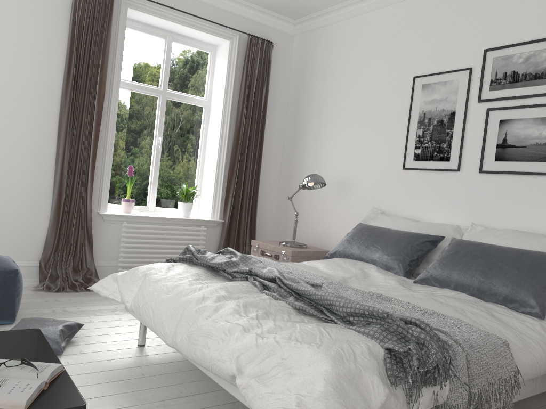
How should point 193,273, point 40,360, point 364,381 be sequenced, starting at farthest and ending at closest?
point 193,273, point 40,360, point 364,381

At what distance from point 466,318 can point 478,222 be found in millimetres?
1482

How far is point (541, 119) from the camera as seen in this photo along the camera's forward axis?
10.5 feet

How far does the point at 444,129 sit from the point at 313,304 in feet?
7.42

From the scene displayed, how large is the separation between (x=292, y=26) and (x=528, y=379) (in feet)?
14.9

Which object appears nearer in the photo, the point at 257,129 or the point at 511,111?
the point at 511,111

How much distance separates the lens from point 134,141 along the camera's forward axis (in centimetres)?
489

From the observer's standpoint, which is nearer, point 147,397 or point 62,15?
point 147,397

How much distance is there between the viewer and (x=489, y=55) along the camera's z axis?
140 inches

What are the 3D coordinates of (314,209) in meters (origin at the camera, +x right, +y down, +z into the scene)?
(0.44, 0.05, 5.02)

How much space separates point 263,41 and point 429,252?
3.04m

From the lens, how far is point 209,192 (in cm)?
520

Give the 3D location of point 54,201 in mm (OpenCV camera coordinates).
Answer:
(-1907, -30, 4119)

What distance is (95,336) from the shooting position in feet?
9.93

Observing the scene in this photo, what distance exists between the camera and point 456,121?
373 centimetres

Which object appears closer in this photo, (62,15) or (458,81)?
(458,81)

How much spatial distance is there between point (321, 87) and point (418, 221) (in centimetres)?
203

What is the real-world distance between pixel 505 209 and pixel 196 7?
347 cm

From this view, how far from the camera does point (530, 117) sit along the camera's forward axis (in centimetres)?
328

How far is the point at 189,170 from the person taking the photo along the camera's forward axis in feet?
17.3

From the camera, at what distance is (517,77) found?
3.37 m

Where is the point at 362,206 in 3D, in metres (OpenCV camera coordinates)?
(0.85, 0.02, 4.48)

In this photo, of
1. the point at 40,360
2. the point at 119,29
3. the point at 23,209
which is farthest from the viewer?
the point at 119,29
